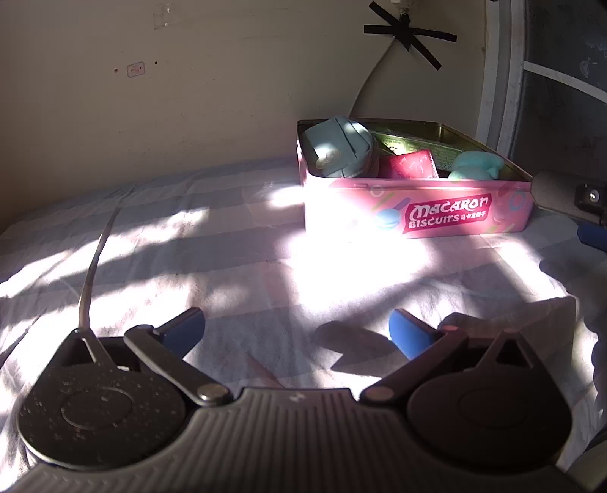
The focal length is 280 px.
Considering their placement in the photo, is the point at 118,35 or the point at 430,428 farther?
the point at 118,35

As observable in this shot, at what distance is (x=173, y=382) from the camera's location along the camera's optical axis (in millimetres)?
64

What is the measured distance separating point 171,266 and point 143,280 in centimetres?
3.2

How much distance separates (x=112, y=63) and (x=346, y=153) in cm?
42.3

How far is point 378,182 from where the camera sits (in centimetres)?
24.0

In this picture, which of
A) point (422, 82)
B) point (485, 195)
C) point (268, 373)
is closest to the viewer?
point (268, 373)

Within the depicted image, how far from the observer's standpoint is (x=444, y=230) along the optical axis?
27.3 cm

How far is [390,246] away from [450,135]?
33.9cm

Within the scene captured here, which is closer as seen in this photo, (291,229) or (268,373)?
(268,373)

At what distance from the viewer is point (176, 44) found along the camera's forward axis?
34.6cm

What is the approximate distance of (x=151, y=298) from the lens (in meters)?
0.231

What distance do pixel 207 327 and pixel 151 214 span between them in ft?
0.732

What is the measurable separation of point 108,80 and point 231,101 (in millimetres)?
231

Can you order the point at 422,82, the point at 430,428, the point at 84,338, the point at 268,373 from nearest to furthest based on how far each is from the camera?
1. the point at 430,428
2. the point at 84,338
3. the point at 268,373
4. the point at 422,82

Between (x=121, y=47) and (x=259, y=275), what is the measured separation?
445 mm

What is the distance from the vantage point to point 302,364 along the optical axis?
179 mm

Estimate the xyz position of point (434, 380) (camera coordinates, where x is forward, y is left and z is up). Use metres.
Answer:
(0.061, -0.036, -0.035)

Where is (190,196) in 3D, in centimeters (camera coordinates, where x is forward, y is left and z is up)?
(38.5, 15.0, 7.0)

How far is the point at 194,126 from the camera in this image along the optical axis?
44.3 cm

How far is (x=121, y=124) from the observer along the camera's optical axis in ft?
1.319

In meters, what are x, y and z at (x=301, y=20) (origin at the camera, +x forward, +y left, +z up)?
(0.364, -0.010, 0.375)

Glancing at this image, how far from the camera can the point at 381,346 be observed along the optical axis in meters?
0.186

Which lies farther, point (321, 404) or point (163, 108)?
point (163, 108)
